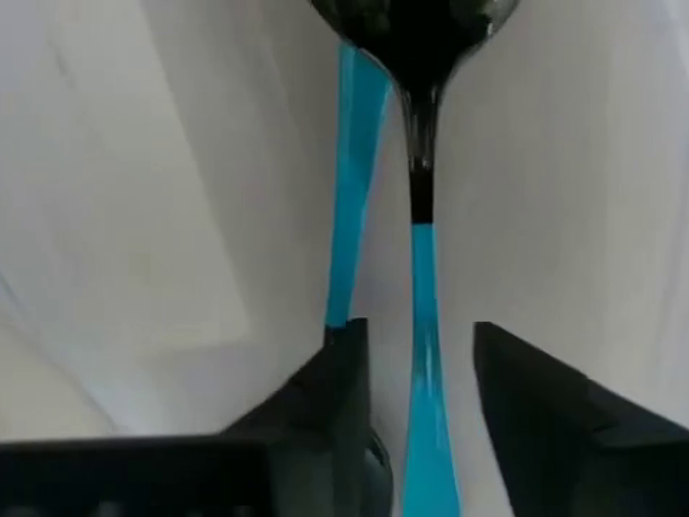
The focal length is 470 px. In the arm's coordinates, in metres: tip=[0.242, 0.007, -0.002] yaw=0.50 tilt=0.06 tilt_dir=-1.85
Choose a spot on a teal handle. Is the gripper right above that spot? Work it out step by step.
Teal handle: at (362, 78)
Where the gripper would land: (433, 324)
Error right in the image: about -0.016 m
Error up in the image: about 0.057 m
Image right, in the arm's axes = (cos(yaw), sin(yaw)) = (cos(0.50), sin(0.50)) = (0.878, 0.479)
Image up, in the arm's axes = (-sin(yaw), cos(yaw)) = (-0.479, 0.878)
Move = error right * image right + error up * image up = -0.016 * (0.878, 0.479) + 0.057 * (-0.479, 0.878) = (-0.041, 0.042) m
New position = tip + move = (0.242, 0.007) + (-0.041, 0.042) = (0.201, 0.049) m
Length of the move = sqrt((-0.041)^2 + 0.042^2) = 0.059 m
Lined up (within 0.02 m)? 0.059 >= 0.02, so no
